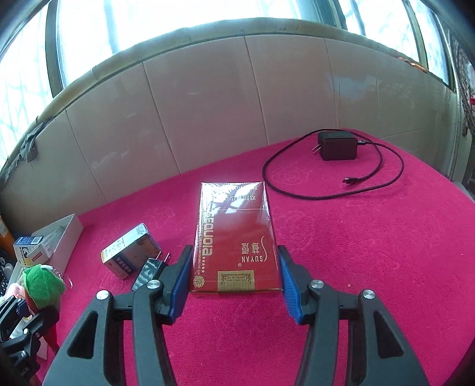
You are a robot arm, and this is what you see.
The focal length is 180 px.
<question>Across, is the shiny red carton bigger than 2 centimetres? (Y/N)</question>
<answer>Y</answer>
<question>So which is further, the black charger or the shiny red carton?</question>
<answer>the black charger</answer>
